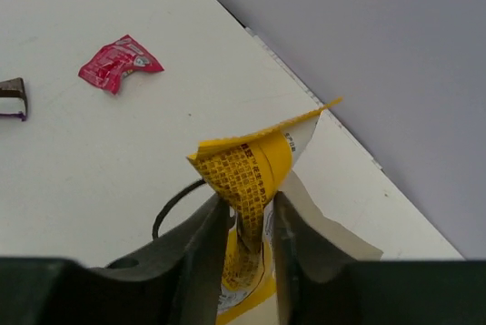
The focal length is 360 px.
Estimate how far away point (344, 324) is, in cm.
4.2
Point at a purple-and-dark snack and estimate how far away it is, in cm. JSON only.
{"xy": [4, 99], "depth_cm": 46.0}
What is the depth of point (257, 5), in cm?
54.7
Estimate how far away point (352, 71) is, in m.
0.462
